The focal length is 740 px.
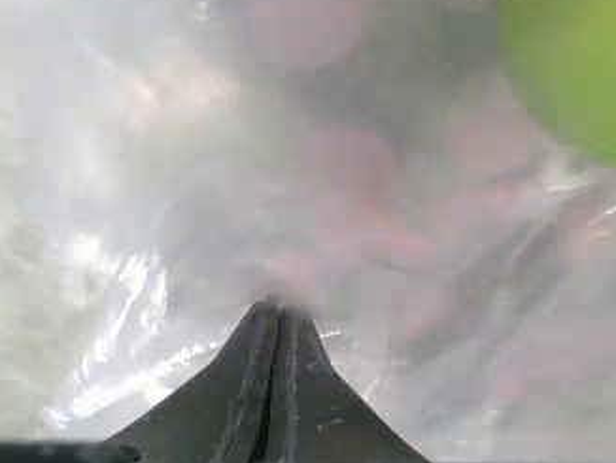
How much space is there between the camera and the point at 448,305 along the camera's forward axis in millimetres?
236

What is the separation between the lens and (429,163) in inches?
7.84

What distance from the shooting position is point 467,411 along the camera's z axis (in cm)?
26.9

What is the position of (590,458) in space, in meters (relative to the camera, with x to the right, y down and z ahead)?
(0.106, 0.085, 0.275)

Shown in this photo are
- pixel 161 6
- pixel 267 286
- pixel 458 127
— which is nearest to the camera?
pixel 161 6

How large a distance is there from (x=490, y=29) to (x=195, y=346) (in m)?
0.129

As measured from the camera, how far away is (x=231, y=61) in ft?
0.588

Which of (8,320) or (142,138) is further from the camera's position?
(8,320)

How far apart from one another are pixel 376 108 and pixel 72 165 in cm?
8.1

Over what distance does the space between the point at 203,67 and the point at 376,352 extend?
0.117 metres

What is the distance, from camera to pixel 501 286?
0.770ft

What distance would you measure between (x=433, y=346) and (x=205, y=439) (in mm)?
176

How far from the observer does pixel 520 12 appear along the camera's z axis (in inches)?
6.85

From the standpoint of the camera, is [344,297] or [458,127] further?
[344,297]

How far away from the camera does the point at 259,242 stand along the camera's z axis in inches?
8.30

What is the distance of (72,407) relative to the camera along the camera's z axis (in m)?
0.247

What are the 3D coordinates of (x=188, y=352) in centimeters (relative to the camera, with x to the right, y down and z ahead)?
(-3.8, 3.8, 23.4)

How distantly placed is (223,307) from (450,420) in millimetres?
102

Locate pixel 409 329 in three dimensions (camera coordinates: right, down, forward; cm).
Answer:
(3.3, 3.2, 24.2)

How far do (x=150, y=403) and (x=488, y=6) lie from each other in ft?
0.537

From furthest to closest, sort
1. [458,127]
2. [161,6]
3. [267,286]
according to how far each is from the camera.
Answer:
[267,286] > [458,127] > [161,6]

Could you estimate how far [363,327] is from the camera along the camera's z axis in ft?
0.789
